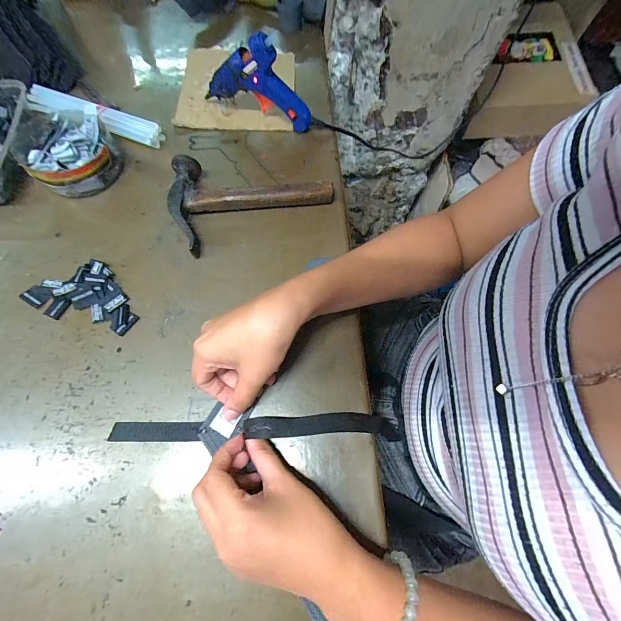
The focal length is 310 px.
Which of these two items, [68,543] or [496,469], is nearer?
[496,469]

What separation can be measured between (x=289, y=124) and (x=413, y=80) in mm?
177

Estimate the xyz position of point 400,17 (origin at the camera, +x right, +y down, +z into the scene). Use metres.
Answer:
(0.101, -0.332, 0.354)

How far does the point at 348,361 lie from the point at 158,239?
0.253 m

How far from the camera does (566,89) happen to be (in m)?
0.563

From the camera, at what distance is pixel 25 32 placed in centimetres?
41.5

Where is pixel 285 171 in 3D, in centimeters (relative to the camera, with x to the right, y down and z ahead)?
(-3.3, -17.5, 39.1)

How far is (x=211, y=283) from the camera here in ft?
1.085

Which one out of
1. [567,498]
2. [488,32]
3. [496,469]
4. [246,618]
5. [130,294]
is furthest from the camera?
[488,32]

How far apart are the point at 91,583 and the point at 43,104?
1.748 ft

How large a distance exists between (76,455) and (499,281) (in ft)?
1.196

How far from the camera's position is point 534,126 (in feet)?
1.952

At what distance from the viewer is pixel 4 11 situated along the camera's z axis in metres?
0.411

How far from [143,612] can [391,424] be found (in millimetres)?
296

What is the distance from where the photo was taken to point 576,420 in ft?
0.501

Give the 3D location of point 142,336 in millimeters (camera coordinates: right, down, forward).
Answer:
(-167, 27, 304)

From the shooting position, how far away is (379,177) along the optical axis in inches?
22.97

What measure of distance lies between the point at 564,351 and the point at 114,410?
1.118 ft

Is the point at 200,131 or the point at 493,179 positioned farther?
the point at 200,131

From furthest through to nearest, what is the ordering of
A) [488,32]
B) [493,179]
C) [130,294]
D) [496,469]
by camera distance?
[488,32]
[130,294]
[493,179]
[496,469]

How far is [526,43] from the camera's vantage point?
0.594 metres

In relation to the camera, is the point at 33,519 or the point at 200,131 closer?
the point at 33,519

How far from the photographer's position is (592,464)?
14.3cm
